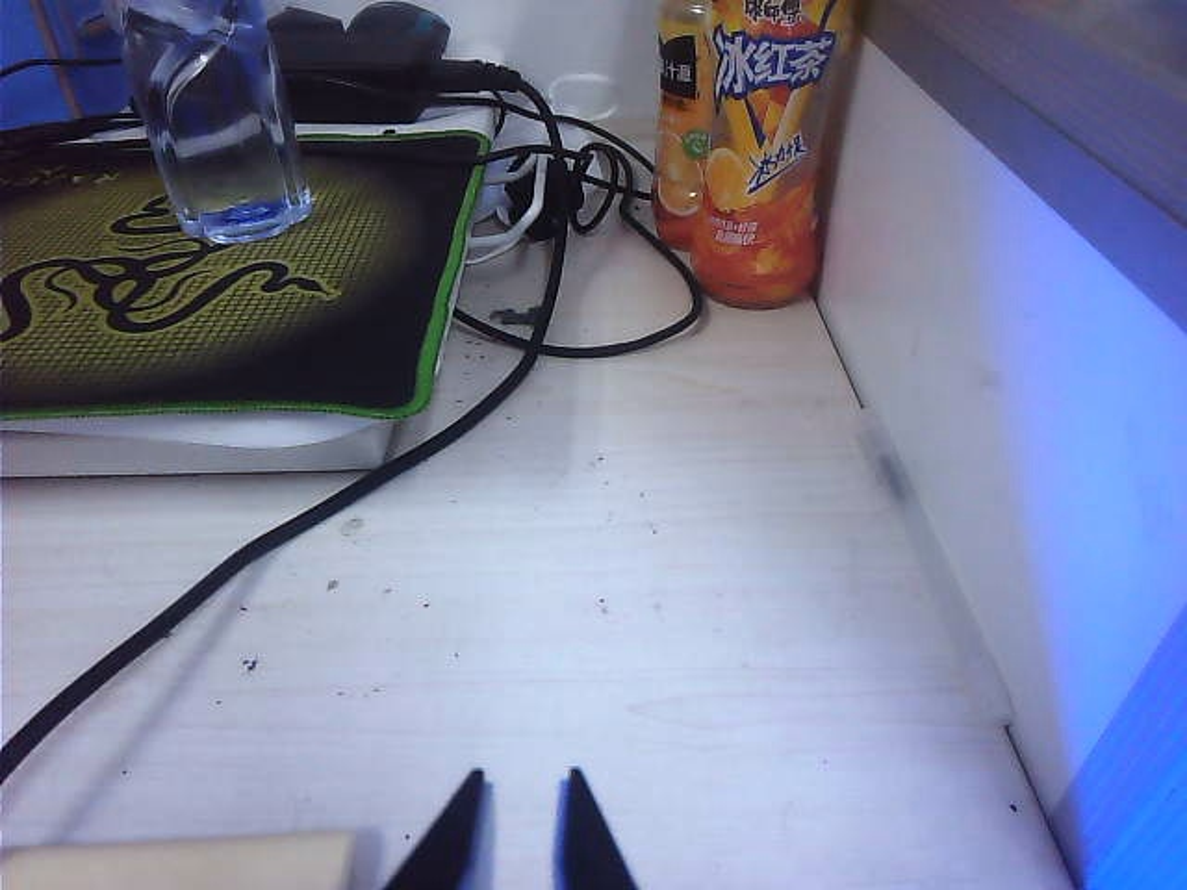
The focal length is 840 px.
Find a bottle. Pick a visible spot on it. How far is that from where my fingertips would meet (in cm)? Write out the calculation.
Where the fingertips would meet: at (525, 770), depth ≈ 9.6 cm
Bottle: at (199, 56), depth ≈ 31.5 cm
Ahead = object depth - fingertip depth = 31.5 - 9.6 = 21.9 cm
Right of the fingertips ≈ -14.1 cm
Down from the fingertips ≈ -18.1 cm
Straight-line distance = √(ahead² + right² + down²) = √(21.9² + (-14.1)² + (-18.1)²) = 31.7 cm
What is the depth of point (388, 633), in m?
0.275
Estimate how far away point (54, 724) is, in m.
0.247
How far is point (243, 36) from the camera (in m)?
0.321
